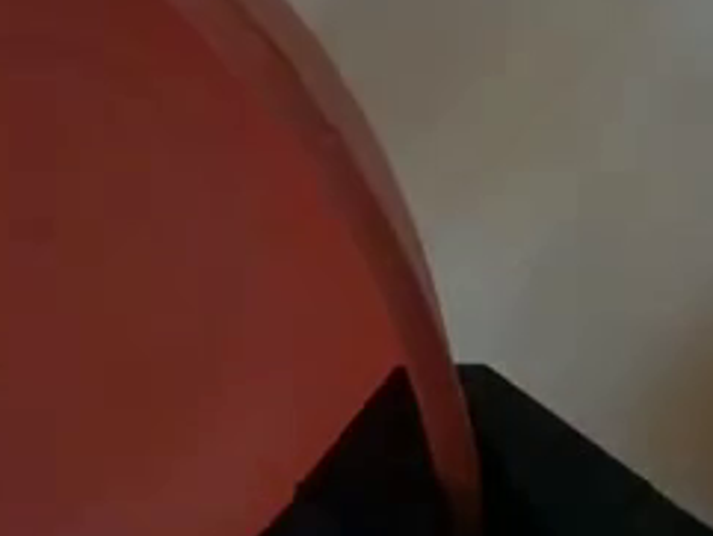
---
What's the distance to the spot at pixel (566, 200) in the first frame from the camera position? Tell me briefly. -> Looks like 24.0 centimetres.
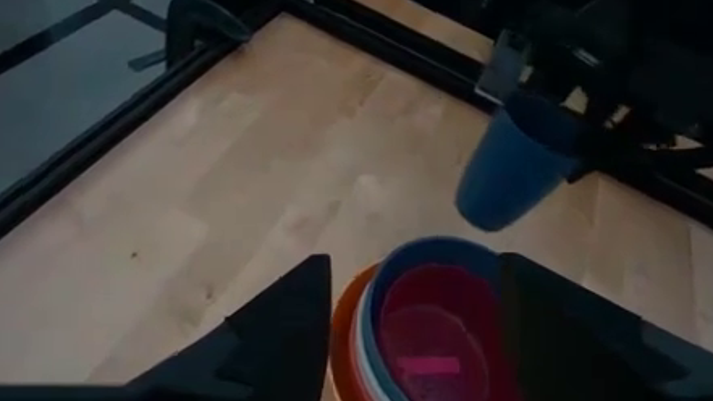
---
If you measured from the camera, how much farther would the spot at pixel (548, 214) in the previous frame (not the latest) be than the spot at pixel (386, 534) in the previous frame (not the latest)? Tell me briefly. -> The spot at pixel (548, 214) in the previous frame (not the latest) sits 17.5 centimetres further back.
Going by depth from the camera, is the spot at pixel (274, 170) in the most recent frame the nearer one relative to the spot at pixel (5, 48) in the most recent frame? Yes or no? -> Yes.
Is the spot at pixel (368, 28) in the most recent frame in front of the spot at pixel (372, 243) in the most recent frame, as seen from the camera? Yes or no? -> No.
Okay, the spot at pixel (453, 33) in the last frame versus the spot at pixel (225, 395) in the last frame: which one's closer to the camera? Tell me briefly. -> It's the spot at pixel (225, 395) in the last frame.
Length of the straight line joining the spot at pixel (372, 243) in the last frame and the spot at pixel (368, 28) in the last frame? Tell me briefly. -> It's about 35.4 centimetres.
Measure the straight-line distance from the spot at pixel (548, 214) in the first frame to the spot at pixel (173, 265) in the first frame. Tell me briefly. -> 13.6 centimetres
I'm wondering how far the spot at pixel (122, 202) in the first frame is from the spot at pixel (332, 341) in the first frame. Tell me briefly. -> Roughly 3.4 centimetres.
